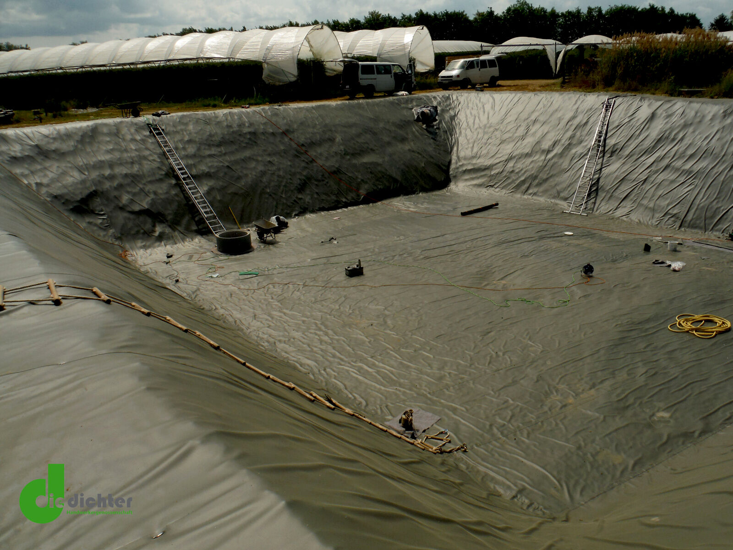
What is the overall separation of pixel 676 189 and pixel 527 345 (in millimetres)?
8187

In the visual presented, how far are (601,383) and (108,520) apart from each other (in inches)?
233

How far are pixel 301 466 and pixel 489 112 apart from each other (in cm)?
1715

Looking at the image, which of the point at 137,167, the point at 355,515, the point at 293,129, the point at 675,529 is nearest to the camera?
the point at 355,515

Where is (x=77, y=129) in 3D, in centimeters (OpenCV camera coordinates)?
(-770, -389, 1300)

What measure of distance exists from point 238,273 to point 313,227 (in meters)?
3.74

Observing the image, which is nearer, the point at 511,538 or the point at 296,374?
the point at 511,538

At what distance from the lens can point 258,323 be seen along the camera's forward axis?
28.1 ft

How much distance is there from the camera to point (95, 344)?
4.19m

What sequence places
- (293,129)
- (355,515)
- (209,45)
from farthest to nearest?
(209,45) → (293,129) → (355,515)

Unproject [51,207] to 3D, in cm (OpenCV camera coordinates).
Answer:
(-711, -152, 1099)

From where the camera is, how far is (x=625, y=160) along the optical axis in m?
13.8

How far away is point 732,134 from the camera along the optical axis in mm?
12242

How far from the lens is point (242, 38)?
27.1 metres

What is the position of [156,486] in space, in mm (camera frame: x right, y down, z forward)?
(-1227, 1233, 2850)

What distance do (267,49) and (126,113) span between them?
9255 millimetres

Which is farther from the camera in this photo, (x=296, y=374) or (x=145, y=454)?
(x=296, y=374)

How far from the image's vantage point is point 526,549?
384cm

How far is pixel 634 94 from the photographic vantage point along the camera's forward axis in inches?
630

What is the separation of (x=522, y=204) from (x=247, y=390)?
40.6 ft

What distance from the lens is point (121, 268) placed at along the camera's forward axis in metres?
9.12

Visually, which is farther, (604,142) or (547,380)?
(604,142)

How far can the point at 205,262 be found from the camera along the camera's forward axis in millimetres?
11359
